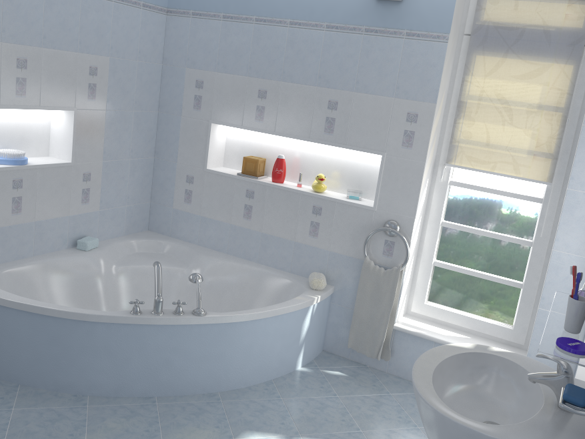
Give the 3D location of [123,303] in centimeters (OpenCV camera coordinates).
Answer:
(-109, 55, 385)

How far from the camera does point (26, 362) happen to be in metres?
2.99

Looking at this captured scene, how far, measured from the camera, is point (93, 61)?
3627 millimetres

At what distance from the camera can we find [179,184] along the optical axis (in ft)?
13.9

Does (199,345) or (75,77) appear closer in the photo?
(199,345)

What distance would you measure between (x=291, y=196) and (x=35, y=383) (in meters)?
1.82

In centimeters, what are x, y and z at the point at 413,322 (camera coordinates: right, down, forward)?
(75, 64, 367)

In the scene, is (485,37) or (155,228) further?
(155,228)

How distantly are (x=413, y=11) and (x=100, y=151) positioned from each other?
2.13m

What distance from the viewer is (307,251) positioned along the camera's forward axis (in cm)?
384

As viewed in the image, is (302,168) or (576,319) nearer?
(576,319)

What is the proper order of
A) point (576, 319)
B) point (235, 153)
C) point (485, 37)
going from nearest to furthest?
point (576, 319), point (485, 37), point (235, 153)

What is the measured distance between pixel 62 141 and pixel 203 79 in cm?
101

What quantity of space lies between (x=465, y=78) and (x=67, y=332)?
2.55 metres

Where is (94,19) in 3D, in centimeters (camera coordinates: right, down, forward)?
(-119, -121, 356)

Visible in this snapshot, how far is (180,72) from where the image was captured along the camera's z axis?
4.11m

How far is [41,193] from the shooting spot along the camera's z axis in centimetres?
351

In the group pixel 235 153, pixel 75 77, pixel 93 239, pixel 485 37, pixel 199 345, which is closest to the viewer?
pixel 199 345

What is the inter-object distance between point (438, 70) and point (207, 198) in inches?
70.6

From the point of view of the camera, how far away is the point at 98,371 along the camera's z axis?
117 inches

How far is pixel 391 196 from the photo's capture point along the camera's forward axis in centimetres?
352

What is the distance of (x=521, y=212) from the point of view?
11.1 feet

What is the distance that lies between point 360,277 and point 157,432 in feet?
4.86
